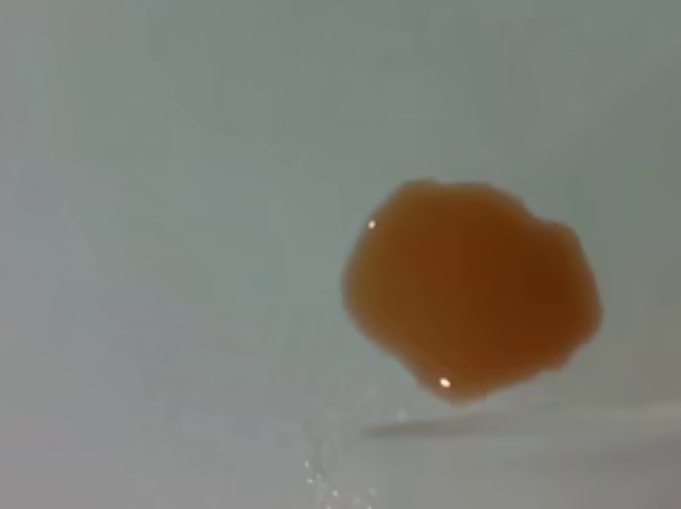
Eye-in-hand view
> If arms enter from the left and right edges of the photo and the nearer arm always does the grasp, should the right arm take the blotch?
Yes
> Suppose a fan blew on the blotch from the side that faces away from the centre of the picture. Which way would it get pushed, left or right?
Left
